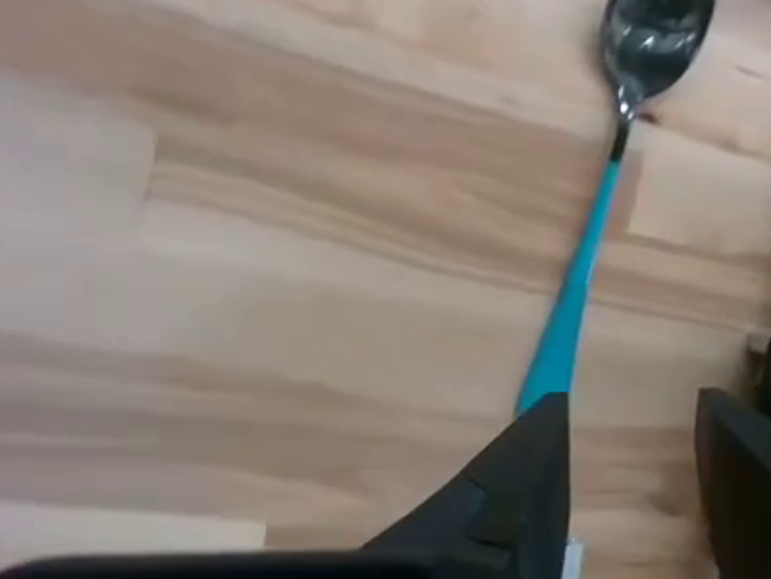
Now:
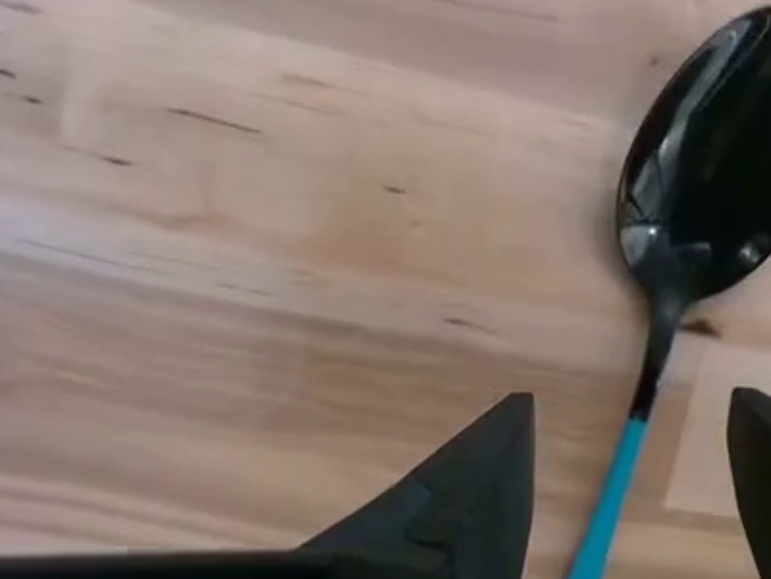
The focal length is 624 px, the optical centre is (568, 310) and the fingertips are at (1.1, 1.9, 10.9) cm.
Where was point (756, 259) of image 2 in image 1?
[681, 65]
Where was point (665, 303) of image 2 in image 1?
[630, 90]
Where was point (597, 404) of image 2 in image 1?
[586, 158]
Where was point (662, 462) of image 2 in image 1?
[627, 202]
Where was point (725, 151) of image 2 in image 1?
out of view
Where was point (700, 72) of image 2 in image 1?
out of view
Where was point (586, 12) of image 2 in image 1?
out of view
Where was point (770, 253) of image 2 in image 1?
[689, 65]
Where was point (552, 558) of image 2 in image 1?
[557, 260]
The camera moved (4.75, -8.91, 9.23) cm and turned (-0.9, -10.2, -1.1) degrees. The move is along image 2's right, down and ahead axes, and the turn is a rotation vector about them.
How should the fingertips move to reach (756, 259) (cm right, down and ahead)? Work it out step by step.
Same point in image 1: (681, 65)
Lens distortion: small
With the camera's turn undone = (681, 65) rotated by (0.9, 10.2, 1.1) degrees = (807, 44)
Shift in y = 44 - 259 = -215 px
Pixels from centre = 44 - 310 = -266 px
Depth = (focal length · move down - pixels from centre · move ahead) / shift = (624 · (-8.91) - (-266) · 9.23) / (-215) = (-5559.84 - (-2455.18)) / (-215) = -3104.66 / (-215) = 14.4 cm
Right of the camera = (x - centre x) · depth / focal length = (756 - 568) · 14.4 / 624 = 4.3 cm
Down from the camera = (y - centre y) · depth / focal length = (259 - 310) · 14.4 / 624 = -1.2 cm
Offset = (right, down, depth) - fingertips = (4.3, -1.2, 14.4) - (1.1, 1.9, 10.9) = (3.2, -3.1, 3.5) cm
Would the fingertips close on that exact spot? no
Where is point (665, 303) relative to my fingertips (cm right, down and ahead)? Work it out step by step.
Same point in image 1: (630, 90)
Lens distortion: small
With the camera's turn undone = (630, 90) rotated by (0.9, 10.2, 1.1) degrees = (751, 73)
Shift in y = 73 - 303 = -230 px
Pixels from centre = 73 - 310 = -237 px
Depth = (focal length · move down - pixels from centre · move ahead) / shift = (624 · (-8.91) - (-237) · 9.23) / (-230) = (-5559.84 - (-2187.51)) / (-230) = -3372.33 / (-230) = 14.7 cm
Right of the camera = (x - centre x) · depth / focal length = (665 - 568) · 14.7 / 624 = 2.3 cm
Down from the camera = (y - centre y) · depth / focal length = (303 - 310) · 14.7 / 624 = -0.2 cm
Offset = (right, down, depth) - fingertips = (2.3, -0.2, 14.7) - (1.1, 1.9, 10.9) = (1.2, -2.1, 3.8) cm
Would the fingertips close on that exact spot? no
